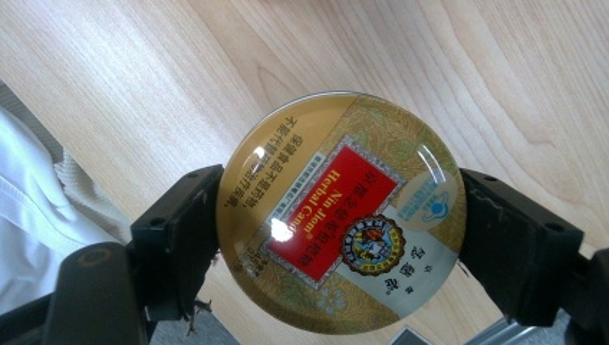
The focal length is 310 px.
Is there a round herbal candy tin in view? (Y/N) Y
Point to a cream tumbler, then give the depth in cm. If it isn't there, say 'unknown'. unknown
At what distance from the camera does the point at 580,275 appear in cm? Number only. 6.3
